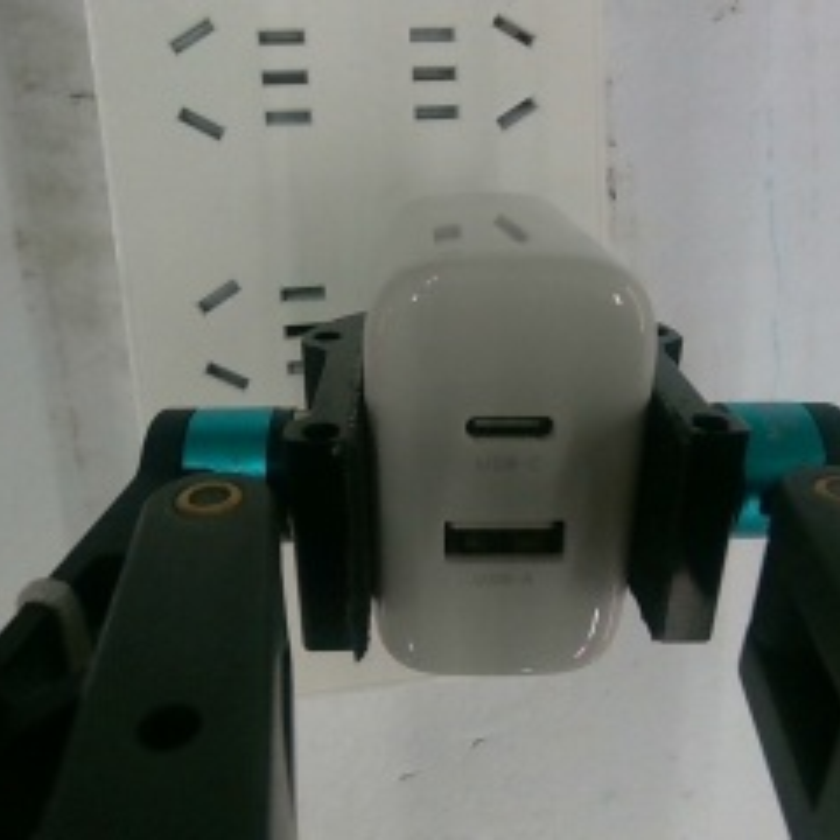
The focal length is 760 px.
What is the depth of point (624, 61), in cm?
16.4
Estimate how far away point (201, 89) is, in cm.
12.4
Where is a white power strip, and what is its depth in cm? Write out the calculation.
Pixel: (295, 113)
Endpoints: (113, 208), (602, 182)
Apparent size = √((602 − 113)² + (208 − 182)²) = 490 px
Actual size ≈ 8.5 cm
Depth = focal length × actual size / apparent size = 760 × 8.5 / 490 = 13.2 cm
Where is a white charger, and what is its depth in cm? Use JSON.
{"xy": [509, 344], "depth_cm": 7.3}
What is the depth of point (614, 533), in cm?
7.7
